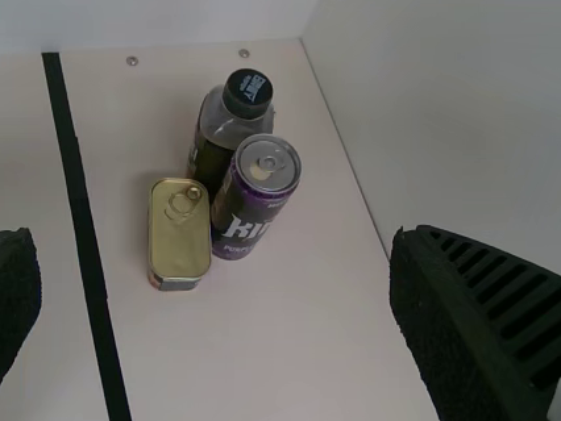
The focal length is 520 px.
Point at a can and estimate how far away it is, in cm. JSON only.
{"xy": [265, 173], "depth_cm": 40.8}
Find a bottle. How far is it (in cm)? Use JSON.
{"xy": [235, 111], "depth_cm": 42.5}
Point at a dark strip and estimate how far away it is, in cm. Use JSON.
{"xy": [69, 144], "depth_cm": 54.1}
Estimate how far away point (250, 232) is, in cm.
46.1
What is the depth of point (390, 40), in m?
0.52
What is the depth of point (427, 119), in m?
0.49
